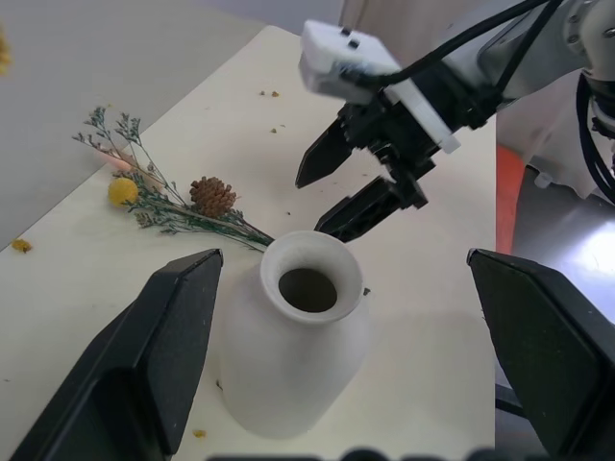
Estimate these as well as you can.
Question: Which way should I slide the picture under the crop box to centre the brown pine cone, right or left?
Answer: right

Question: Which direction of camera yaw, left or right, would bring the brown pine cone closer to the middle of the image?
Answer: left

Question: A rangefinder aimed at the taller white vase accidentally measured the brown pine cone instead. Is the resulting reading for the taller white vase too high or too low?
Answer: too high

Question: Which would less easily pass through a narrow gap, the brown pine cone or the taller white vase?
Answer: the taller white vase

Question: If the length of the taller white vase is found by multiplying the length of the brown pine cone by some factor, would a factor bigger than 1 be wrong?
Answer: no

